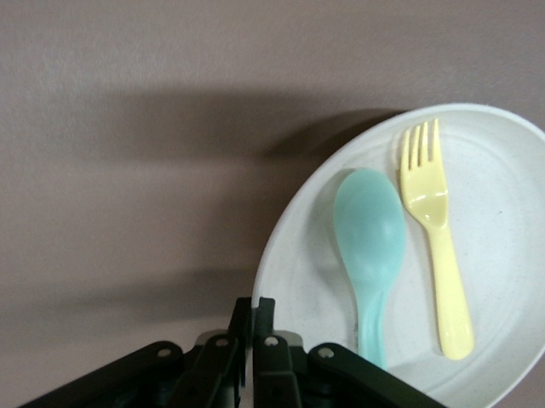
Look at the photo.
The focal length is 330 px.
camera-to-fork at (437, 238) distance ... 191 mm
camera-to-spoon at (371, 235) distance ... 164 mm
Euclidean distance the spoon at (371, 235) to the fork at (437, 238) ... 53 mm
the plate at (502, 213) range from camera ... 201 mm
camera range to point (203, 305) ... 179 mm
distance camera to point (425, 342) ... 213 mm
